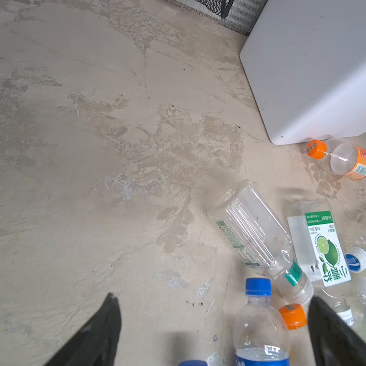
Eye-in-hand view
Q1. If I'm the end effector, what's the offset to the blue-capped bottle located at column 260, row 333 from my fingertips? A rough figure will do.
A1. Right 2 inches, down 6 inches and forward 3 inches.

